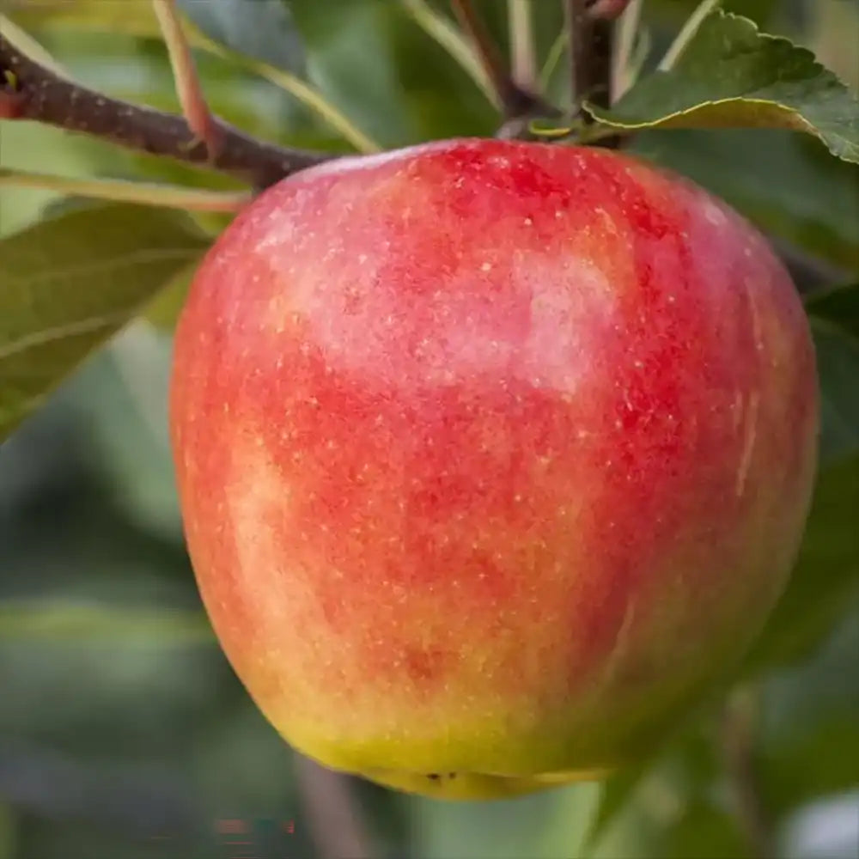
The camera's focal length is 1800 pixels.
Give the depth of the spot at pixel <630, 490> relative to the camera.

From the viewpoint of this photo, the spot at pixel <630, 490> is 20.6 cm away.

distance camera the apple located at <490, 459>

From where the picture was taken, the apple located at <490, 459> is about 20.3 cm away.

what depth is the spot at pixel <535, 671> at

From where the picture was taken, the spot at pixel <535, 671> is about 20.9 cm away.

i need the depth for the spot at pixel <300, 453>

In camera coordinates, the spot at pixel <300, 453> has a depth of 20.9 cm.

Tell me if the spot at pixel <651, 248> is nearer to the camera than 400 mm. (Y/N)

Y

